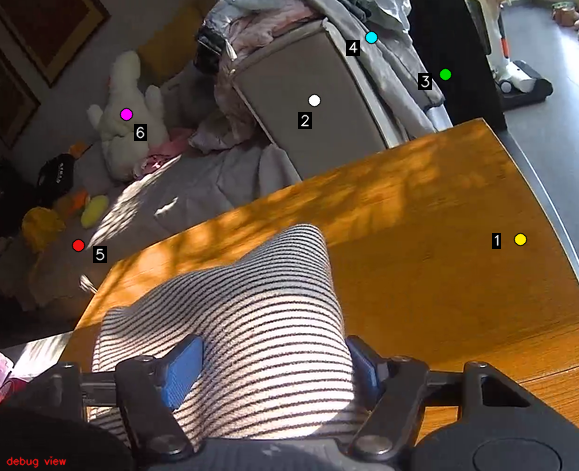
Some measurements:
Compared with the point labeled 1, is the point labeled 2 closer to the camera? nope
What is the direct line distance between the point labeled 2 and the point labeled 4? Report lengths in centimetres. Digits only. 25.9
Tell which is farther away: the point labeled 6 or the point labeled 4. point labeled 6
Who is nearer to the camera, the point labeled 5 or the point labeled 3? point labeled 3
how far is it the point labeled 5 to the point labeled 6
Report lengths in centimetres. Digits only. 61.8
